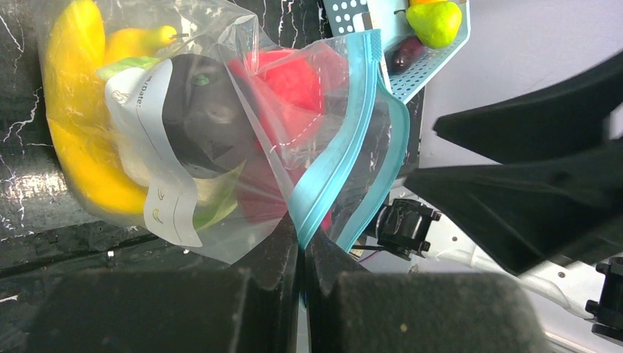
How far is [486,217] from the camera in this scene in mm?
169

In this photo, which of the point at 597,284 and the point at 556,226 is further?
the point at 597,284

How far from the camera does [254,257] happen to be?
89 millimetres

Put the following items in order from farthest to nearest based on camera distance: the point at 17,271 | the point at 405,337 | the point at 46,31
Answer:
the point at 17,271 → the point at 46,31 → the point at 405,337

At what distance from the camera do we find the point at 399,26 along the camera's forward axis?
1.850 ft

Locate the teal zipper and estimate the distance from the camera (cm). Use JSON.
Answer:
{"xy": [345, 147], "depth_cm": 11.5}

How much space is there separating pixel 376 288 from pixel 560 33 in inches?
28.94

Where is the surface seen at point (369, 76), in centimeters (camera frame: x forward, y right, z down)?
(13.7, 2.7, -4.5)

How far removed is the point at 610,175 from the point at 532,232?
4.3 cm

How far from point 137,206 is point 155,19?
17.2 centimetres

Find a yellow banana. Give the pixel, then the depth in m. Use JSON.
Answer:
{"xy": [70, 132], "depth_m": 0.240}

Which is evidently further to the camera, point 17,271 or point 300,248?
point 17,271

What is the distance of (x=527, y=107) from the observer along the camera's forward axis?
18.3 cm

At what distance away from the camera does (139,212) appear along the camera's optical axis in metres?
0.25

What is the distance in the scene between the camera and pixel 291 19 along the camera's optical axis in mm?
404

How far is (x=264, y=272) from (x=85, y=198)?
250 millimetres

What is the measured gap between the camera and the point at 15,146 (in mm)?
243

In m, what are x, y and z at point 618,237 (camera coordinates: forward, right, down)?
(0.134, 0.133, 0.025)

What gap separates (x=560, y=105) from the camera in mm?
174
